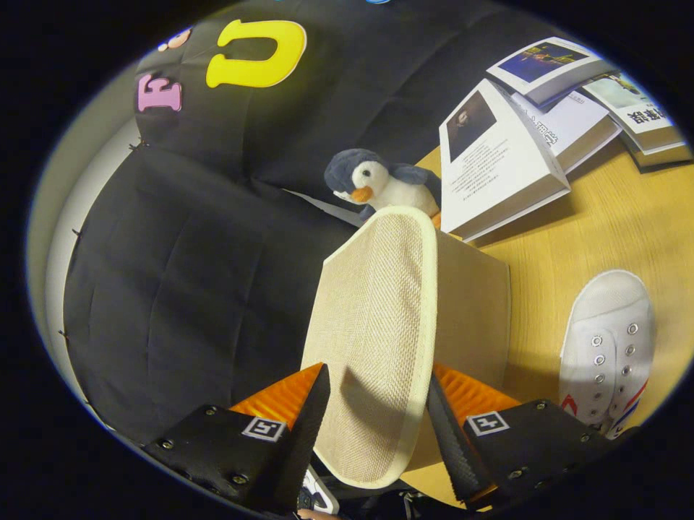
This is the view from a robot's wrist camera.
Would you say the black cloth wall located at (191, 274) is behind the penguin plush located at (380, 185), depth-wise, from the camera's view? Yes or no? yes
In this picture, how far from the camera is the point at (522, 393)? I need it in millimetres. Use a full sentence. The z-distance from the camera to the point at (522, 393) is 144 millimetres.
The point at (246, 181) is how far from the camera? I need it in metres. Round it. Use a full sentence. The camera sees the point at (246, 181) at a depth of 0.87 metres.
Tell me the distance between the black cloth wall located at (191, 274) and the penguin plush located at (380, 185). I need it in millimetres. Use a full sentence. The actual distance between the black cloth wall located at (191, 274) and the penguin plush located at (380, 185) is close to 754 millimetres.
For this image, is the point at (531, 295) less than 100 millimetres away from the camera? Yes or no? no
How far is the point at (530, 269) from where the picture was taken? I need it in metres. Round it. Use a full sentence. The estimated depth of the point at (530, 269) from the camera is 0.19 metres.
